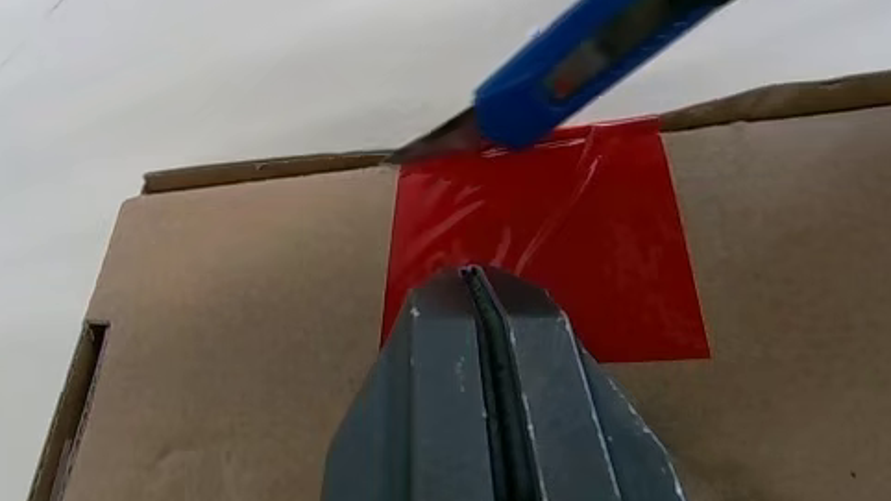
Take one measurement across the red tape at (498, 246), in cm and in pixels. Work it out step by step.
Physical size ~ 4.3 cm
Edges: (390, 252), (684, 238)
Apparent size = sqrt((684 - 390)**2 + (252 - 238)**2) = 294 px
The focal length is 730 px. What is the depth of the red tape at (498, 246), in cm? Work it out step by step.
Distance = focal length * physical size / apparent size = 730 * 4.3 / 294 = 10.7 cm
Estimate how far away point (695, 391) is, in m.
0.092
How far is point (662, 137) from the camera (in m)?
0.116
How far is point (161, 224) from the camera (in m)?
0.127
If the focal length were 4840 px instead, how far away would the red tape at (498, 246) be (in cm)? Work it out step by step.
Distance = focal length * physical size / apparent size = 4840 * 4.3 / 294 = 70.8 cm
